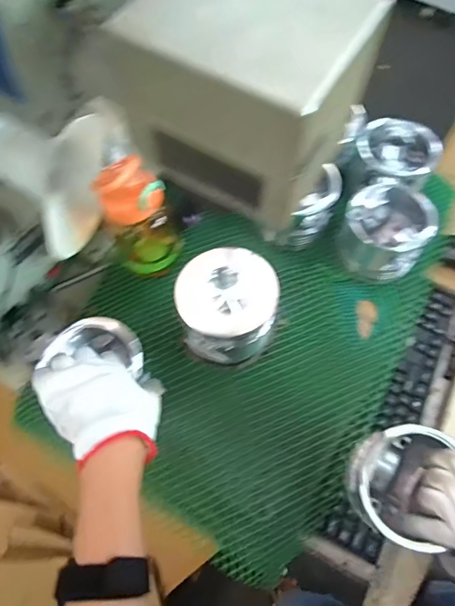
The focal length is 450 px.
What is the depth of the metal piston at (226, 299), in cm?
58.3
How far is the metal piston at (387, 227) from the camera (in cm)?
65.4
